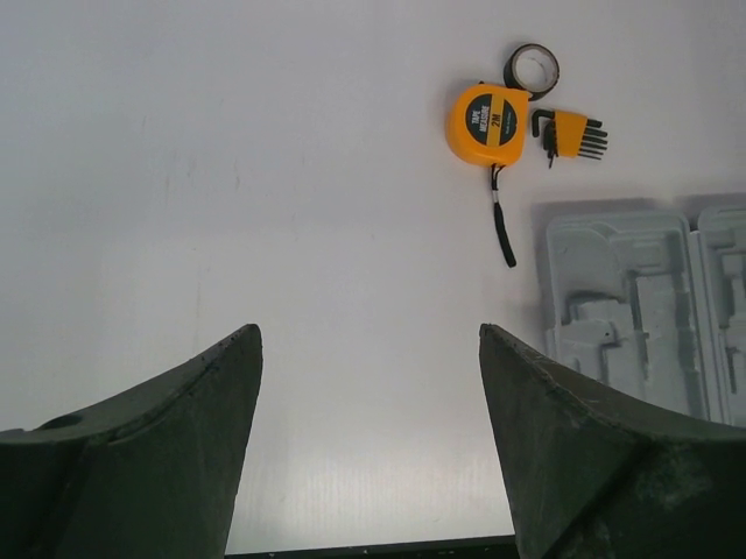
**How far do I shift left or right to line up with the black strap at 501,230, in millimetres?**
right 99 millimetres

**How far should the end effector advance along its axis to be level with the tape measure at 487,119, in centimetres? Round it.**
about 22 centimetres

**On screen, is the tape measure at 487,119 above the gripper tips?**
yes

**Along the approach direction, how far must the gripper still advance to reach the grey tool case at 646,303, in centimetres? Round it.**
about 13 centimetres

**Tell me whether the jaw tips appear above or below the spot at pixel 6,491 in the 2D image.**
above

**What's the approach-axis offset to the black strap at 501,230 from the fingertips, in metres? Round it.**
about 0.17 metres

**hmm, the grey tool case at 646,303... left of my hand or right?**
right

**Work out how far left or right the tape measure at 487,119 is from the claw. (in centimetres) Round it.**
right 9 centimetres

